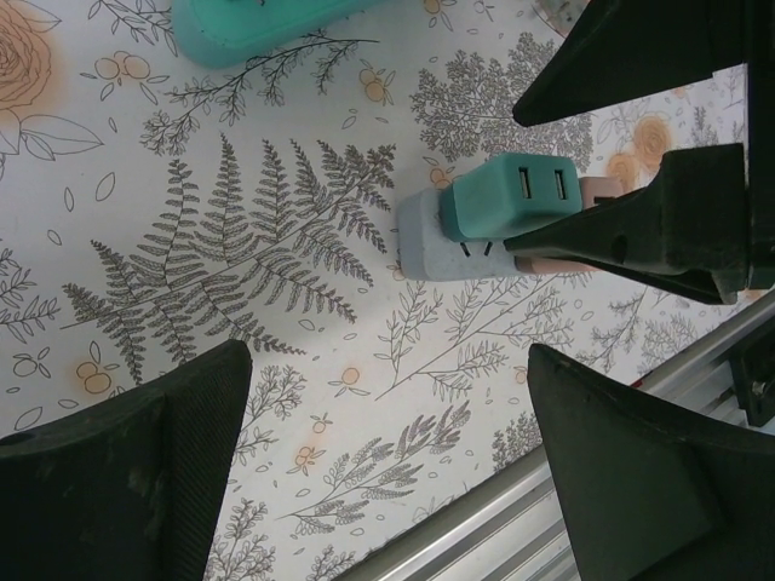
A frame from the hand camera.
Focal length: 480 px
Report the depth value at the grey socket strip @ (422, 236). 0.217 m.
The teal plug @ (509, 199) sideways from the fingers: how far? 0.046 m right.
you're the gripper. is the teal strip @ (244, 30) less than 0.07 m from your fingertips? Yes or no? No.
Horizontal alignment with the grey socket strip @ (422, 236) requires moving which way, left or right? Right.
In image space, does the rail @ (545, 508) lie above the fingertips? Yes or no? No.
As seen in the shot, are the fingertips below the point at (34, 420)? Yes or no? No.
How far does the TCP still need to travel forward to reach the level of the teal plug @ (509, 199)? 0.060 m.
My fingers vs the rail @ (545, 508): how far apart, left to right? 0.098 m right.
